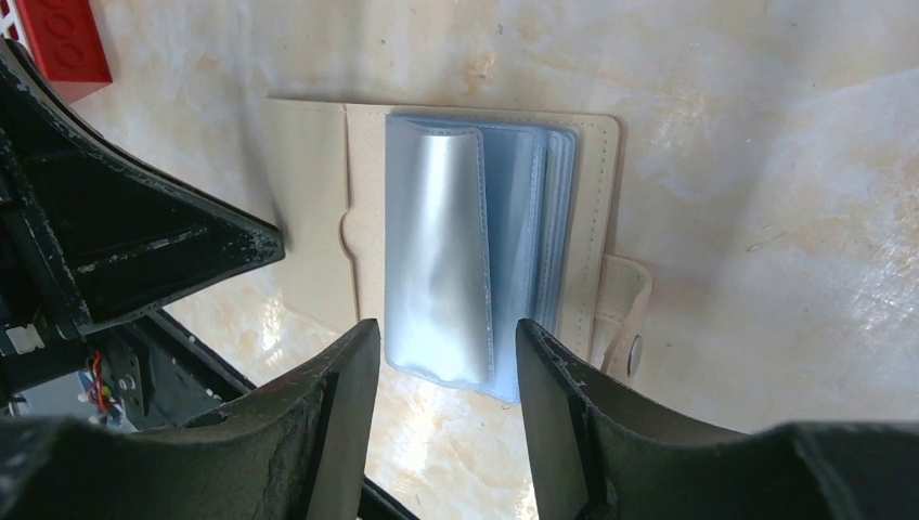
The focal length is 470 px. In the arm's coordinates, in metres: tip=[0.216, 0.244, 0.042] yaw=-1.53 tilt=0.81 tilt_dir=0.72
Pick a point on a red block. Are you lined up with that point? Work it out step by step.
Red block: at (54, 43)
Where the gripper would land if it went straight down: (466, 316)
Offset right in the image ≈ -0.270 m
Offset up in the image ≈ 0.108 m
Image right, in the arm's axes = (cos(yaw), sin(yaw)) = (cos(-1.53), sin(-1.53)) = (0.041, -0.999)
Image up, in the arm's axes = (-sin(yaw), cos(yaw)) = (0.999, 0.041)
Move = offset right × image right + offset up × image up = -0.270 × (0.041, -0.999) + 0.108 × (0.999, 0.041) = (0.097, 0.274) m
New position = tip + move = (0.216, 0.244) + (0.097, 0.274) = (0.313, 0.518) m
Length of the move = √(0.097² + 0.274²) = 0.291 m
Lined up (within 0.02 m)? 0.291 ≥ 0.02, so no
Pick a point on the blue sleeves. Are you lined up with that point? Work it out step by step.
Blue sleeves: at (455, 238)
Where the gripper would land if it went straight down: (466, 316)
Offset right in the image ≈ -0.003 m
Offset up in the image ≈ 0.027 m
Image right, in the arm's axes = (cos(yaw), sin(yaw)) = (cos(-1.53), sin(-1.53)) = (0.041, -0.999)
Image up, in the arm's axes = (-sin(yaw), cos(yaw)) = (0.999, 0.041)
Move = offset right × image right + offset up × image up = -0.003 × (0.041, -0.999) + 0.027 × (0.999, 0.041) = (0.027, 0.004) m
New position = tip + move = (0.216, 0.244) + (0.027, 0.004) = (0.243, 0.248) m
Length of the move = √(0.027² + 0.004²) = 0.027 m
Lined up (within 0.02 m)? 0.027 ≥ 0.02, so no
